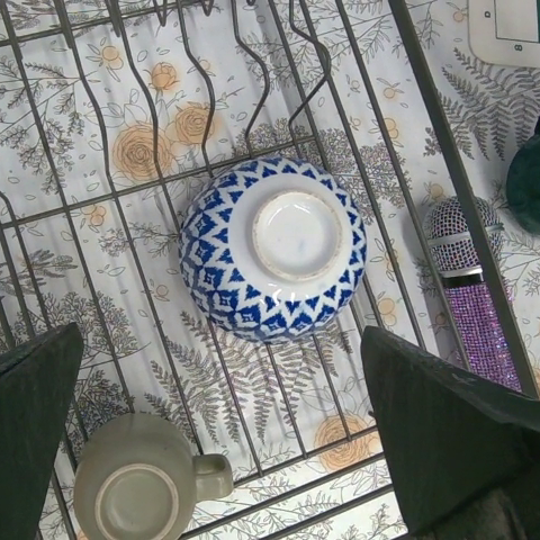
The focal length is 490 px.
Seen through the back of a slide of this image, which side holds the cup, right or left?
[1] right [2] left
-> 1
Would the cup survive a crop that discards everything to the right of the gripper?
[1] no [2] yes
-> 2
